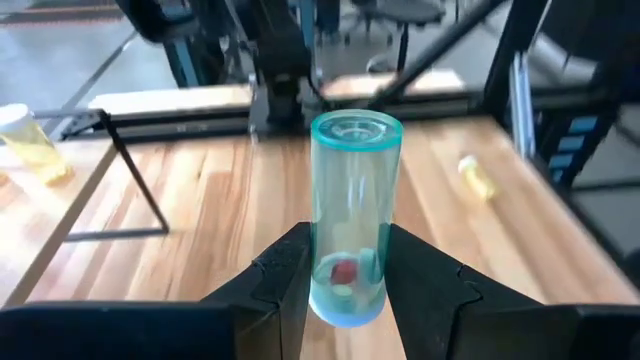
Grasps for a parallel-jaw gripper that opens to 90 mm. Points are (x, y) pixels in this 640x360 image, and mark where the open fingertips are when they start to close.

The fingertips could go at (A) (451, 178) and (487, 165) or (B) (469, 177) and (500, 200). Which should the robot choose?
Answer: A

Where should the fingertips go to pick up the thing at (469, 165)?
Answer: [[455, 179], [487, 167]]

